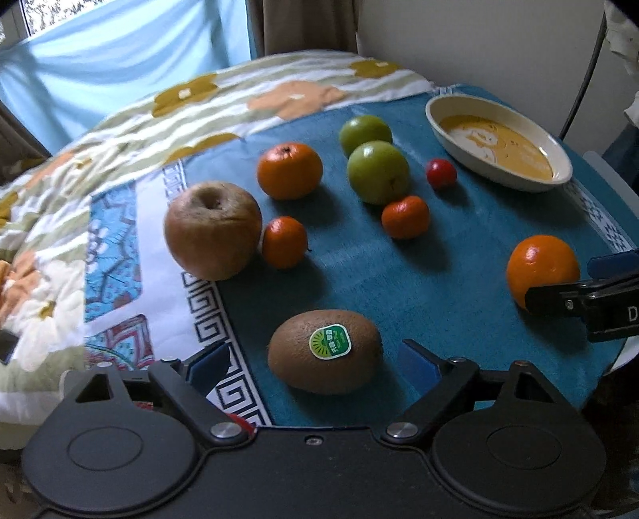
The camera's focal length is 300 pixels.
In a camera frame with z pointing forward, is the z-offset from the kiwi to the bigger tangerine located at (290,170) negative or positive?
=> positive
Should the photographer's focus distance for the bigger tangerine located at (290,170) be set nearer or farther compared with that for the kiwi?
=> farther
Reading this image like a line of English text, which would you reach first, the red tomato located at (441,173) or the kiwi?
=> the kiwi
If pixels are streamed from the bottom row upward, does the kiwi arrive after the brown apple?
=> no
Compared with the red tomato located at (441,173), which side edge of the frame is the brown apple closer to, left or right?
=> left
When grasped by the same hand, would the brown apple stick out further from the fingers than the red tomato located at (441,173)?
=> yes
